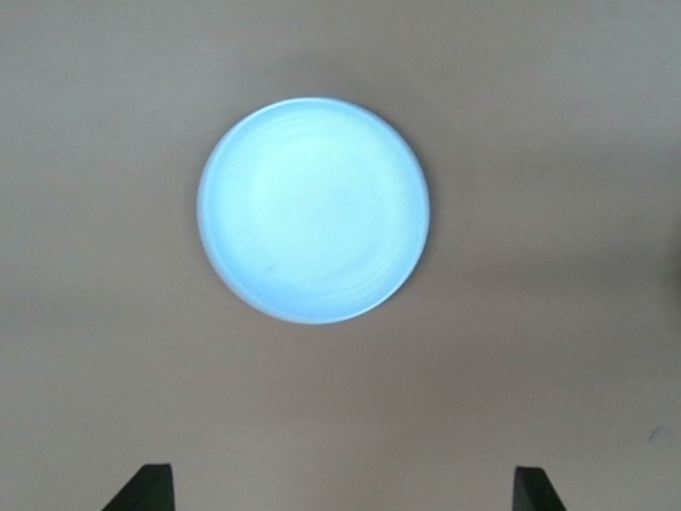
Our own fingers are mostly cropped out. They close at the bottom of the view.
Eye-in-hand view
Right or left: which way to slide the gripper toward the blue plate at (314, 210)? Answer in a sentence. Measured against the claw, the blue plate at (314, 210) lies left.
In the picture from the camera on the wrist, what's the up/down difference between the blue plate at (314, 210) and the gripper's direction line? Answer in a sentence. In the gripper's frame, the blue plate at (314, 210) sits relative to its pointing line, up or down, at 9.6 cm up.
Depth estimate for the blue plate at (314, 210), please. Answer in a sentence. The distance from the camera to the blue plate at (314, 210) comes out to 52.6 cm.
